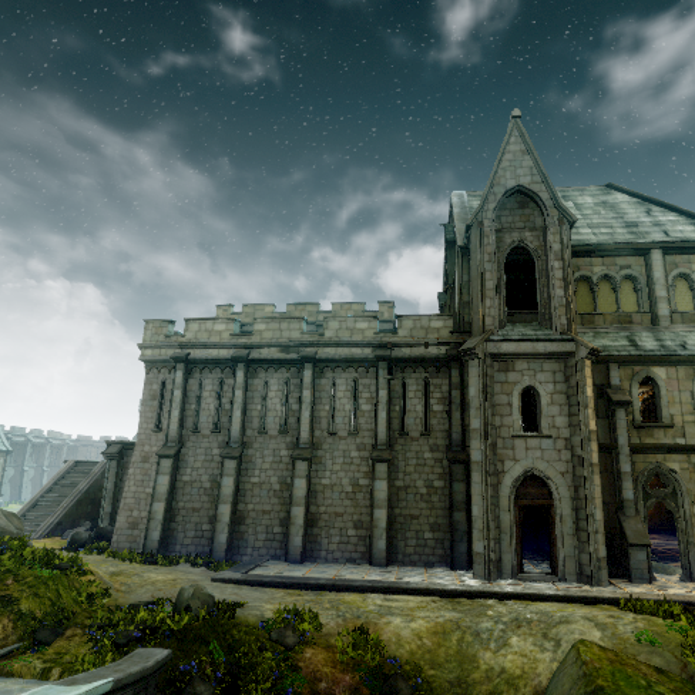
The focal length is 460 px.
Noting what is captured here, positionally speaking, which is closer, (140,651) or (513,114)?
(140,651)

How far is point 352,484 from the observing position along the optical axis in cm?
1940

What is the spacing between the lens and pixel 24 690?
7.93 meters

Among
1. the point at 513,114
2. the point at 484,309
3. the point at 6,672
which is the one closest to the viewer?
the point at 6,672

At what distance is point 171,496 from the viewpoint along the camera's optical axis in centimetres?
2031

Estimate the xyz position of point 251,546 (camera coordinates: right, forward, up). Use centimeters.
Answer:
(-406, 1919, -852)

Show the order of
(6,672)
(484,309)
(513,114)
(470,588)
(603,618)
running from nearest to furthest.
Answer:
(6,672) < (603,618) < (470,588) < (484,309) < (513,114)

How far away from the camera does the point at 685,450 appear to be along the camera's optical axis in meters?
16.5

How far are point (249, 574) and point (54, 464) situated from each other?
76.3 m

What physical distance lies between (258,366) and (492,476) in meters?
11.5

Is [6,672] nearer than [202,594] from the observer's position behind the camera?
Yes

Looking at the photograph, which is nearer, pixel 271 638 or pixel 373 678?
pixel 373 678

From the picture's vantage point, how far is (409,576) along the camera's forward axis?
16027mm

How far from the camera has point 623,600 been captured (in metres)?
11.9

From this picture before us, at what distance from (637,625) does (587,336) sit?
11821 millimetres

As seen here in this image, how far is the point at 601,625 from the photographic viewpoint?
10319 mm

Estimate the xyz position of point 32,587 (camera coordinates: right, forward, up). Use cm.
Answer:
(-743, 1084, -570)

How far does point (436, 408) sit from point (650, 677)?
12.7 meters

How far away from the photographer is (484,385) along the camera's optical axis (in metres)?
17.2

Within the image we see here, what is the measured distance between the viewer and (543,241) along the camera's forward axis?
759 inches

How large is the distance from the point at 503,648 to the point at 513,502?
656 cm

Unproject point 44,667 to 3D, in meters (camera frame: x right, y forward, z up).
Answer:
(-5.81, 8.73, -6.18)

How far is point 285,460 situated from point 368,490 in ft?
12.9
